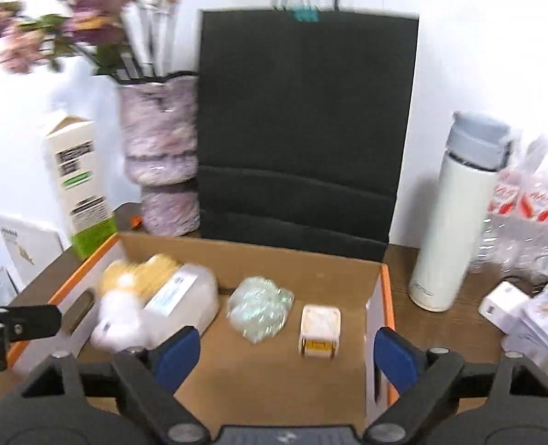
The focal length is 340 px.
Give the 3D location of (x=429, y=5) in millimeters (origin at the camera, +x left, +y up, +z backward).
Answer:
(-187, 275, -333)

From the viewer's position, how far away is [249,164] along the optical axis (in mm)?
406

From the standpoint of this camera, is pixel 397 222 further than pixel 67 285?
Yes

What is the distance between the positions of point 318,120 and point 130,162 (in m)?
0.26

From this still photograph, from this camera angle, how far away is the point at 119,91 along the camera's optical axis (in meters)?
0.40

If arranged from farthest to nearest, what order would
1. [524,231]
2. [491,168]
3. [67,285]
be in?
1. [524,231]
2. [67,285]
3. [491,168]

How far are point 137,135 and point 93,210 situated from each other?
0.412 feet

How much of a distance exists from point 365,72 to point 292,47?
82 millimetres

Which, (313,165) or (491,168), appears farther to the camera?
(313,165)

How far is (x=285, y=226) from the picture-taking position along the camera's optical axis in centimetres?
42.9

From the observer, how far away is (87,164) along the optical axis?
0.41m

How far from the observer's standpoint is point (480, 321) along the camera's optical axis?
13.89 inches

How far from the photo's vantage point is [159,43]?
35.5 centimetres

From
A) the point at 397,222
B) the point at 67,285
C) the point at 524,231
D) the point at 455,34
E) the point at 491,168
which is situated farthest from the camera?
the point at 397,222

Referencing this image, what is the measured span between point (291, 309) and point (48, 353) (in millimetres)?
267

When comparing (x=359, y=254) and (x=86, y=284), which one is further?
(x=359, y=254)

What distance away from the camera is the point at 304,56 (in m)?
0.33

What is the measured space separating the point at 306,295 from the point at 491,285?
0.27 metres

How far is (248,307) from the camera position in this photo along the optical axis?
32.6cm

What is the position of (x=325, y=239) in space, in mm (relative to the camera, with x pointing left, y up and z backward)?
(-62, -20, -417)

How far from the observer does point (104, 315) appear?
307 millimetres

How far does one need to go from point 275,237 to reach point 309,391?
207 mm

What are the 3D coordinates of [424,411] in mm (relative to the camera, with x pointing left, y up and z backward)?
(-31, -39, -58)
